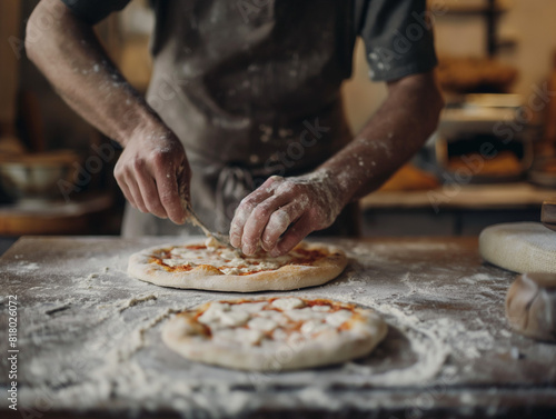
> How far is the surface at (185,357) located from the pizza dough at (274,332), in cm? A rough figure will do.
It comes to 11cm.
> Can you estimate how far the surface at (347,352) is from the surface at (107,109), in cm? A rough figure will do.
That's roughly 60cm.
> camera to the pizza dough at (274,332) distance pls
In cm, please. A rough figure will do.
Depth: 93cm.
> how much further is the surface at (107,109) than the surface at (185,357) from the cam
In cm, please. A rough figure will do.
Depth difference is 39cm.
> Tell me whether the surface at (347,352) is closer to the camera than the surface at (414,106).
Yes.
